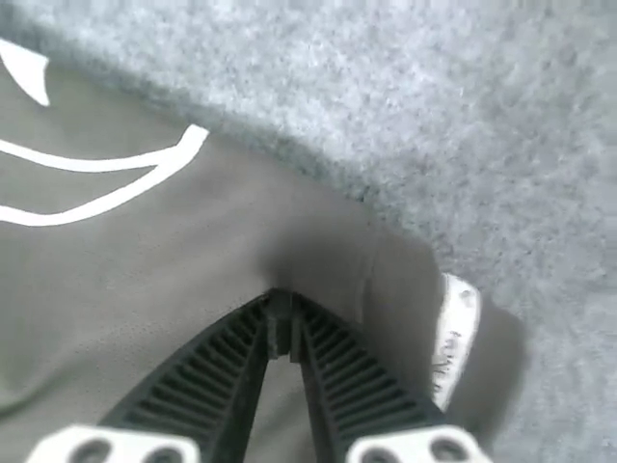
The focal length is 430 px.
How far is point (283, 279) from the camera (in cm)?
13.2
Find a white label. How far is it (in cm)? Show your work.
Location: (453, 338)
Edges: (435, 340), (471, 344)
Size in the image = √((471 - 435)² + (344 - 340)²) = 36 px
Actual size ≈ 1.2 cm
Distance from the camera = focal length · actual size / size in the image = 430 · 1.2 / 36 = 14.3 cm
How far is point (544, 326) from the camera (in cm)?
14.6
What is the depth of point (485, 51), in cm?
11.9
